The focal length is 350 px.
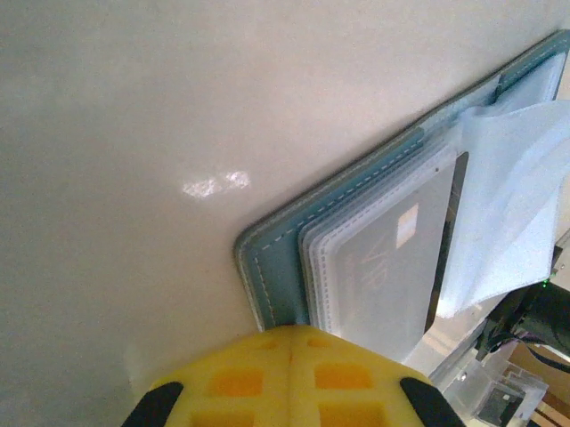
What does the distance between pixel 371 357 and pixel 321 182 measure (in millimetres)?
38

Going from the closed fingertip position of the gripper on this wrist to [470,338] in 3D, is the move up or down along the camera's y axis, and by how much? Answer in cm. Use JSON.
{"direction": "down", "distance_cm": 8.1}

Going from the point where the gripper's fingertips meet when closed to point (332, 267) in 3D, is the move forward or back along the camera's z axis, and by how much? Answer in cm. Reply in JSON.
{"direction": "back", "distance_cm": 1.9}

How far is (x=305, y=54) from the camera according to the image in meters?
0.060

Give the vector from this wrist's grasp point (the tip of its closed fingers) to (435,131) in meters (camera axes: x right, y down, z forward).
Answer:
(0.039, -0.057, 0.001)

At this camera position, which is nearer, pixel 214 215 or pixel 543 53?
pixel 214 215

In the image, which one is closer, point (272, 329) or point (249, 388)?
point (249, 388)

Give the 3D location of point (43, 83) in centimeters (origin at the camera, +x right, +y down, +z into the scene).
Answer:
(-2.7, -1.4, 3.8)

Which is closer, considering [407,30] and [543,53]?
[407,30]

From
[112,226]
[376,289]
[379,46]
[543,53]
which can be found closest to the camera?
[112,226]

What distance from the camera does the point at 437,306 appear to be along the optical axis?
0.145 meters

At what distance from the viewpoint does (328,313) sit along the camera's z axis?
8.1 cm

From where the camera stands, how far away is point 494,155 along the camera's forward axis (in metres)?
0.102

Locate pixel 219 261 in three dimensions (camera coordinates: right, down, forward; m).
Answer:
(-0.012, 0.009, 0.066)

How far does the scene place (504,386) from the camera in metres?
0.665

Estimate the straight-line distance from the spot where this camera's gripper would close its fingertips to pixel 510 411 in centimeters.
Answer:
79.1

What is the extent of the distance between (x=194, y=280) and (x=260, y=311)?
0.74 inches

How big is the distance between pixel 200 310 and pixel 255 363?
16 millimetres

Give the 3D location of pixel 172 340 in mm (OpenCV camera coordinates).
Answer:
(-22, 24, 67)

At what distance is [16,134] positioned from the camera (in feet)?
0.126

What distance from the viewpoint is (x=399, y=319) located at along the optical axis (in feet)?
0.385

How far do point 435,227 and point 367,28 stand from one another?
2.40 inches

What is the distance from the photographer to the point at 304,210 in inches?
2.83

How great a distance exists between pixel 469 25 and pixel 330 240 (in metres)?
0.070

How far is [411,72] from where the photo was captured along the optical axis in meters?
0.082

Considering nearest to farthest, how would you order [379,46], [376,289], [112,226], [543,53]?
[112,226] < [379,46] < [376,289] < [543,53]

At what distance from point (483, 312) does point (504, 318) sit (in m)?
0.085
